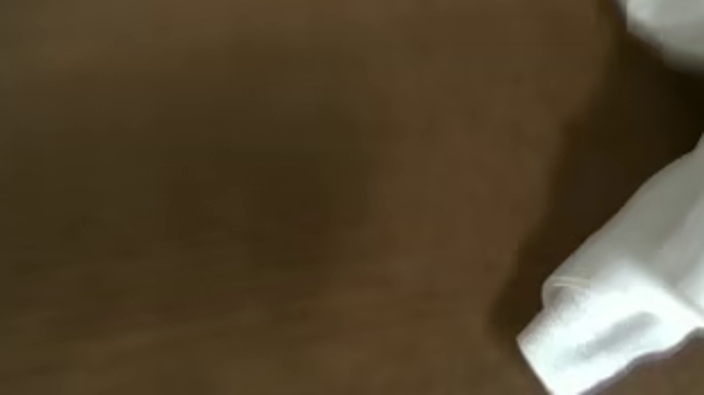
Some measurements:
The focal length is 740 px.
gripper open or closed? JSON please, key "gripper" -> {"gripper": "open"}
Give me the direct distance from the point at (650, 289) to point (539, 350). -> ~3.3 cm.
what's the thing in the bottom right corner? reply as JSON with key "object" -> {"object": "white tapered piece with a blunt tip, probably a gripper finger"}
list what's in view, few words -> blurry brown surface, two white pieces (likely gripper fingers), dark shadow
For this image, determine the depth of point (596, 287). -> ~18.5 cm.
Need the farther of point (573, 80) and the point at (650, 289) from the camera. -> Point (573, 80).
